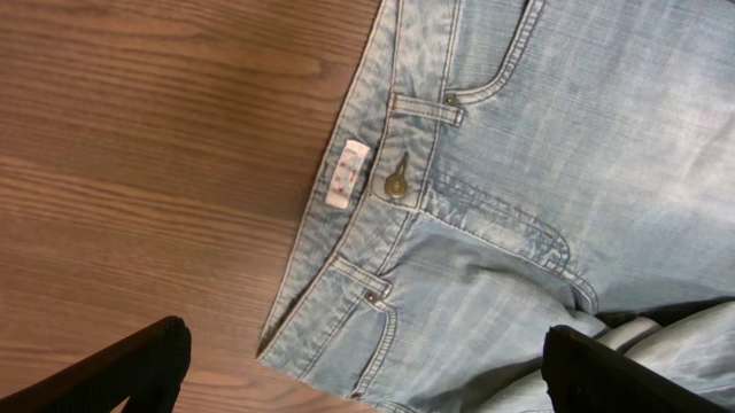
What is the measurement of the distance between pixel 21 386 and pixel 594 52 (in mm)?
553

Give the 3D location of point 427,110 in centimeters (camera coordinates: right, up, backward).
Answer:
(4.4, 7.2, -27.7)

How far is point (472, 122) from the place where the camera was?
281mm

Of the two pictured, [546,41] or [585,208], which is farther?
[585,208]

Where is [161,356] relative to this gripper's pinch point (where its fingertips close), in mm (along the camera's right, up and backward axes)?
(-46, 0, 12)

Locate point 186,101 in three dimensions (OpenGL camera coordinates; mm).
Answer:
(-132, 77, -268)

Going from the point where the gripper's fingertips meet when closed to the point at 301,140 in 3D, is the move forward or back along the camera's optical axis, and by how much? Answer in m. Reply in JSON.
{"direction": "forward", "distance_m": 0.184}

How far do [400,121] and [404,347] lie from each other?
0.200 m

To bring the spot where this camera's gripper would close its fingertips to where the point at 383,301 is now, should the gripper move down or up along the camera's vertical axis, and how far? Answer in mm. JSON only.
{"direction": "down", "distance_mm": 47}

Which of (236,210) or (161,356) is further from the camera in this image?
(236,210)

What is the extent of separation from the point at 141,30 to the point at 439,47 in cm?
20.6

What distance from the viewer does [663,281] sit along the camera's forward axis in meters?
0.328

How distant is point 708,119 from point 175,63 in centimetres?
40.2

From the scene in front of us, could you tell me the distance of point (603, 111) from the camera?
282 millimetres

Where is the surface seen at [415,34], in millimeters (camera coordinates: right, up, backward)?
(32, 121, -260)

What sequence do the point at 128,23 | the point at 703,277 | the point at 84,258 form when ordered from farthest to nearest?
1. the point at 703,277
2. the point at 84,258
3. the point at 128,23

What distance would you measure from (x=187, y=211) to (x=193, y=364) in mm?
145

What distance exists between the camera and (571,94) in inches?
10.93

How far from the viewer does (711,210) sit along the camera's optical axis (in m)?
0.309

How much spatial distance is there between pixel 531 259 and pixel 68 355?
1.353 feet

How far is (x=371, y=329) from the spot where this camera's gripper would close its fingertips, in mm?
247

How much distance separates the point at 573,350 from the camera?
0.268ft

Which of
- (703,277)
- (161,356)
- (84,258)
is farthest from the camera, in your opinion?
(703,277)

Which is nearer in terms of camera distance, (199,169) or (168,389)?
(168,389)

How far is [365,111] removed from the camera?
0.276 meters

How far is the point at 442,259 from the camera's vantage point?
1.027ft

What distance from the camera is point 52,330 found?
31.8cm
